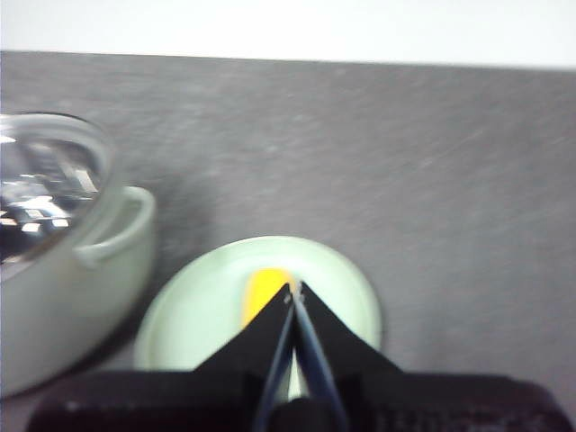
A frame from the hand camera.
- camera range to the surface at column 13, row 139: 0.414 m
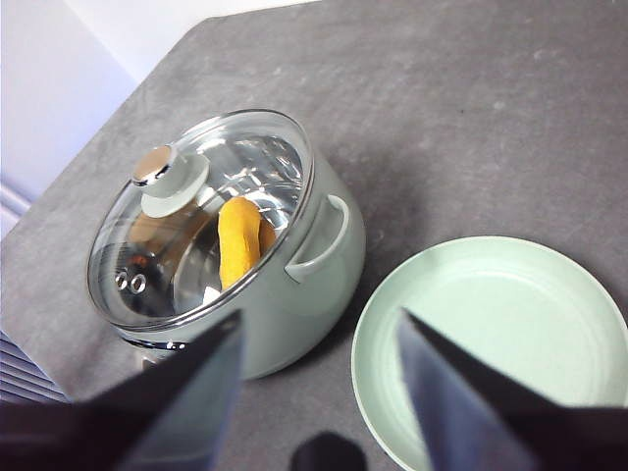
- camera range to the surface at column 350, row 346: 0.411 m
